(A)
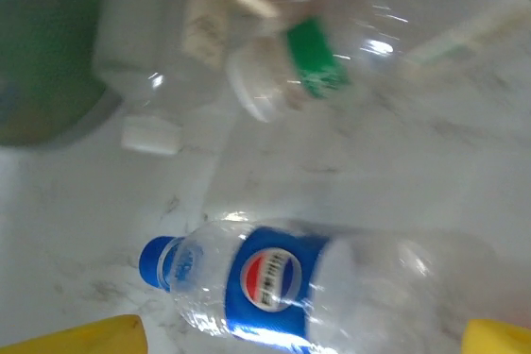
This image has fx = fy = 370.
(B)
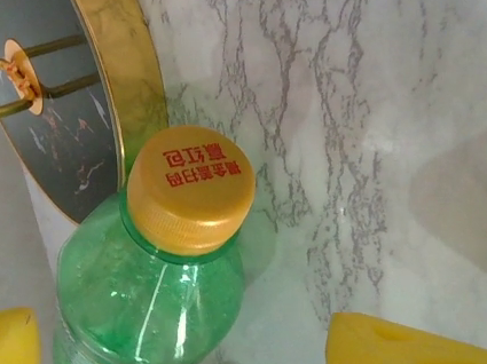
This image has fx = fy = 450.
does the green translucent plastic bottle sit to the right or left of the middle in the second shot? left
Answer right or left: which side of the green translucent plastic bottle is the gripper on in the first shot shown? right
